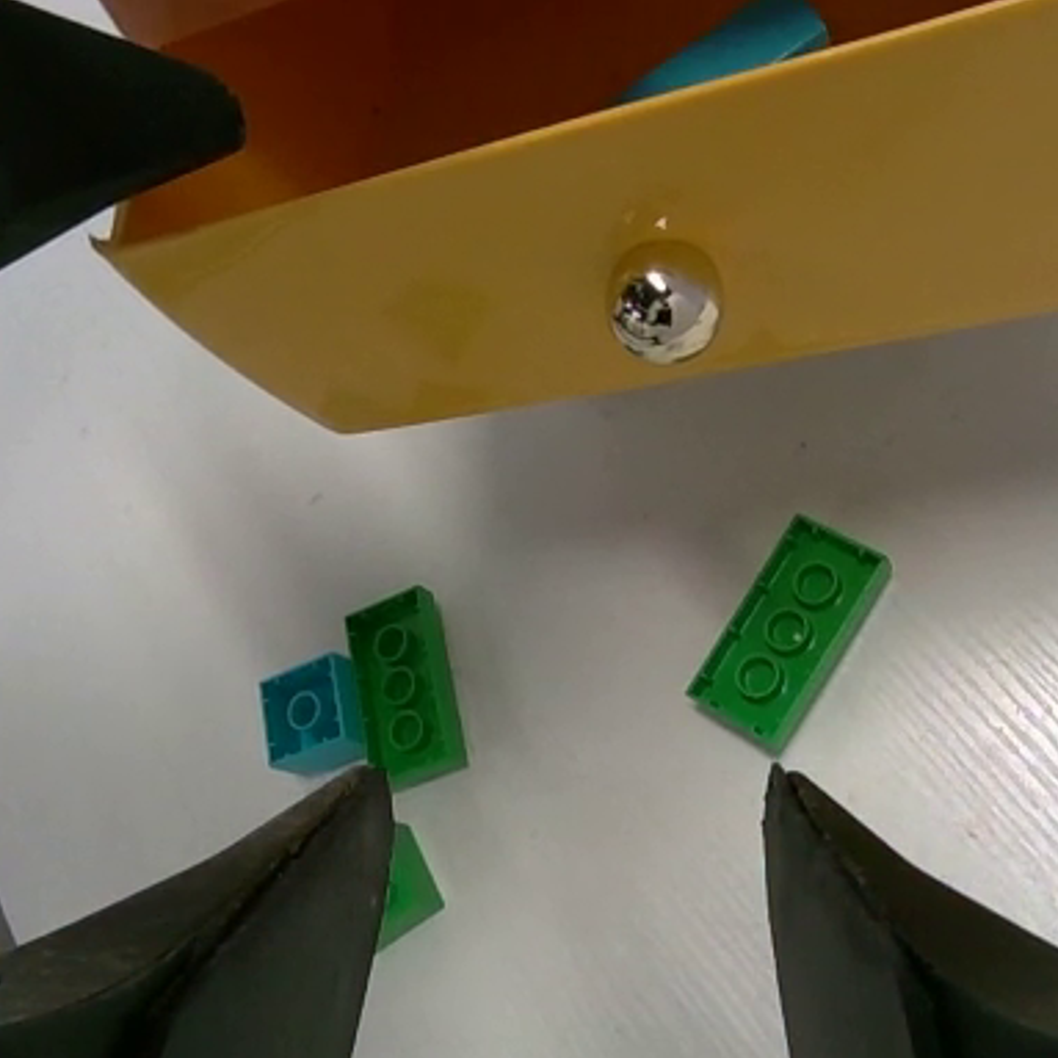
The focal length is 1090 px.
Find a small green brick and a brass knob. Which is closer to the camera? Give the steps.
Small green brick: pixel (808, 603), depth ≈ 31.5 cm
Brass knob: pixel (667, 285), depth ≈ 20.1 cm
Comparison: 20.1 < 31.5
Answer: brass knob
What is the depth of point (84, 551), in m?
0.457
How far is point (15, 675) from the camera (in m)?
0.455
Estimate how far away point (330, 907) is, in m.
0.119
